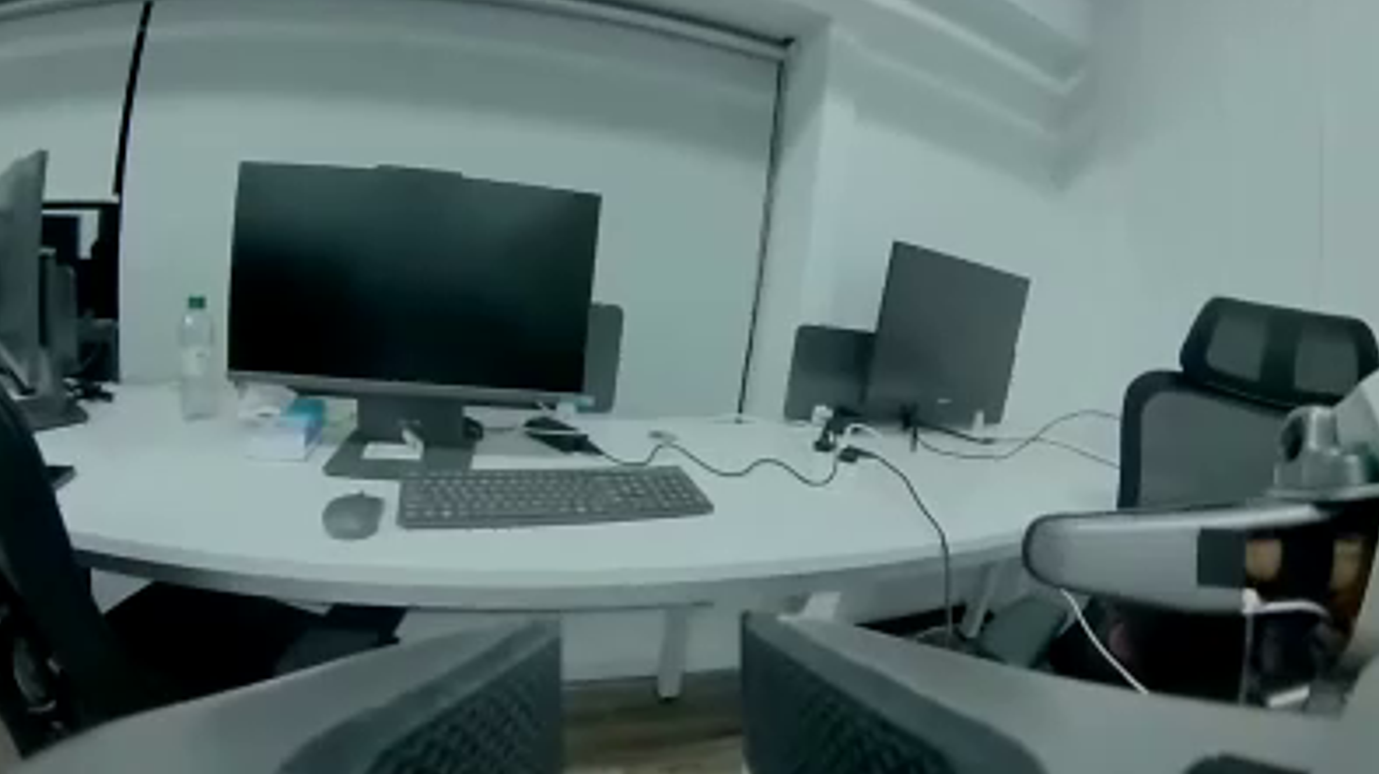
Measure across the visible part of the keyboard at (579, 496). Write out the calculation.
Physical size ≈ 41.3 cm
Edge pixels: (400, 501), (701, 493)
Size in pixels = √((701 − 400)² + (501 − 493)²) = 301 px
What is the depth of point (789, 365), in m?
1.30
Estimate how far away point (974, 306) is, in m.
1.19
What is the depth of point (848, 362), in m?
1.24
